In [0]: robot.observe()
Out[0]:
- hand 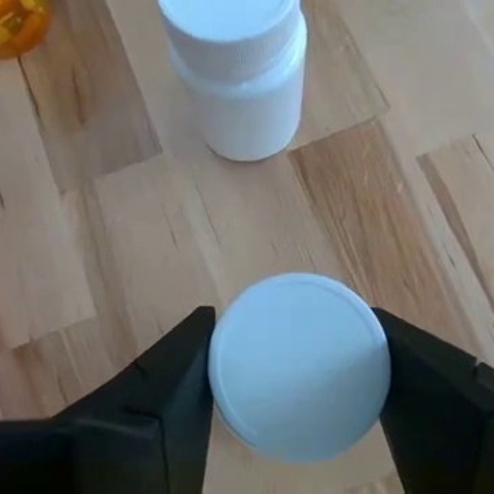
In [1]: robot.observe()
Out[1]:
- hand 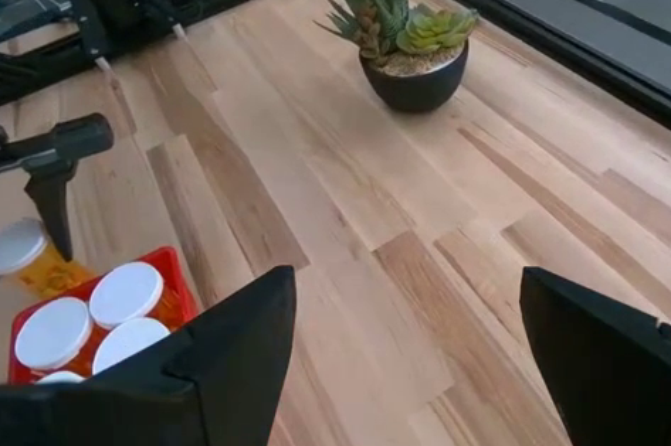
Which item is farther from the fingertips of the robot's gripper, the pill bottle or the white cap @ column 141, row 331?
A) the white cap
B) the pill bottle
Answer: B) the pill bottle
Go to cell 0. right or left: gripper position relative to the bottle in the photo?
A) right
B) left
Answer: A) right
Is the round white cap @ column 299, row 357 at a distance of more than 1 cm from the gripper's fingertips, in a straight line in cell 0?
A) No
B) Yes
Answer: B) Yes
